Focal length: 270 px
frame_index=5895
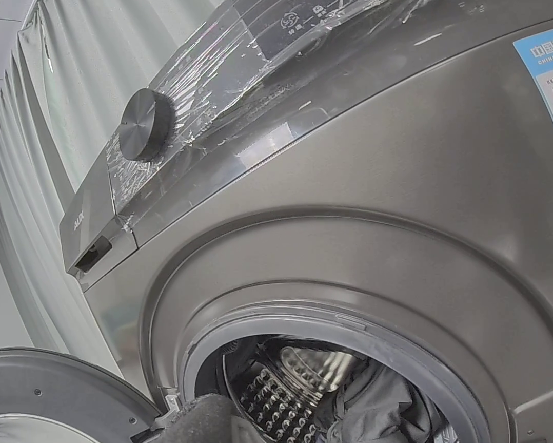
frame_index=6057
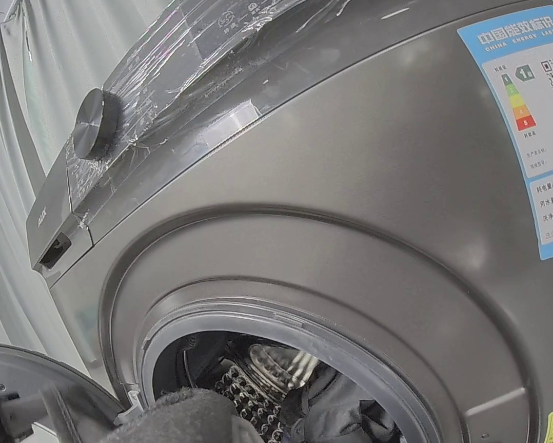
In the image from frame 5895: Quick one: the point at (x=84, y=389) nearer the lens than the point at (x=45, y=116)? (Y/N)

Y

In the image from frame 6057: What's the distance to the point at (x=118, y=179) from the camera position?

191 mm

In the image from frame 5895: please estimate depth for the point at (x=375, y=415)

298 mm

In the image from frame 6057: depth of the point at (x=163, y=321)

210 mm

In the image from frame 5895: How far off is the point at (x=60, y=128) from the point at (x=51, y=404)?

1497 mm

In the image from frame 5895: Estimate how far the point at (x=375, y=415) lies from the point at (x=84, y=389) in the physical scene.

385 mm

